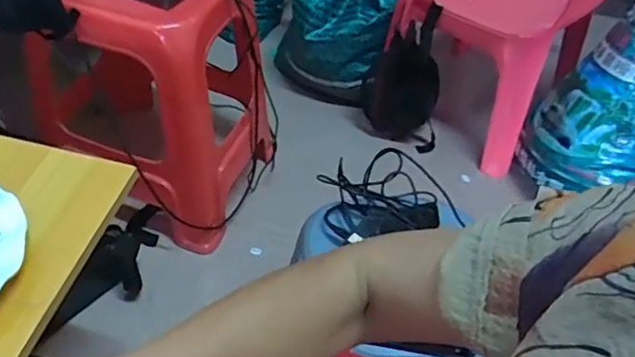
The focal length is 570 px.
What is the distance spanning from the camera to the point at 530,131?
3.810 feet

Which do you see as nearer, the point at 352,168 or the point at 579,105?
the point at 579,105

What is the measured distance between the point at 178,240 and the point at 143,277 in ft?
0.322

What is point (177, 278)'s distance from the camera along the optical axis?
1.054 m

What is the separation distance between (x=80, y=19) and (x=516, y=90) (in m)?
0.858

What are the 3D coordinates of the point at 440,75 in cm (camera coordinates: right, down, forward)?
(26.0, -22.3, 125.3)

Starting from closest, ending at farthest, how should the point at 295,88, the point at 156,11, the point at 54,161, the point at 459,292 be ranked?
the point at 459,292 < the point at 54,161 < the point at 156,11 < the point at 295,88

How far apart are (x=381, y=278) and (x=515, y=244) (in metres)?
0.102

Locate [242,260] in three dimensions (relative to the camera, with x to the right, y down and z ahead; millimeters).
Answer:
(-146, 158, 1102)

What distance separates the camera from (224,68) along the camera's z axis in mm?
1166

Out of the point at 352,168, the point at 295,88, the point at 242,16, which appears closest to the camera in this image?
the point at 242,16

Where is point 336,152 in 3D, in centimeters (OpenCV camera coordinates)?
(3.9, -5.8, 124.2)

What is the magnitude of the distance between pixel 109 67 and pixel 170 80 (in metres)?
0.217

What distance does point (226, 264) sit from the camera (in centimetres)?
109.5

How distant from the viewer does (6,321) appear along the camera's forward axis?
1.464 ft

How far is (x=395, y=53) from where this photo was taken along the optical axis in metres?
1.234

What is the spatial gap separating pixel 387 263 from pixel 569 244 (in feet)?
0.416

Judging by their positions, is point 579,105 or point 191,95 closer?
point 191,95

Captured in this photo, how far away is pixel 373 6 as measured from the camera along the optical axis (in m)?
1.249

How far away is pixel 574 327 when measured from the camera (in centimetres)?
25.6

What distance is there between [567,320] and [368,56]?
1.053 m

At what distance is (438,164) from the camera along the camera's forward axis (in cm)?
127.1

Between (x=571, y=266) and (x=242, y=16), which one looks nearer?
(x=571, y=266)
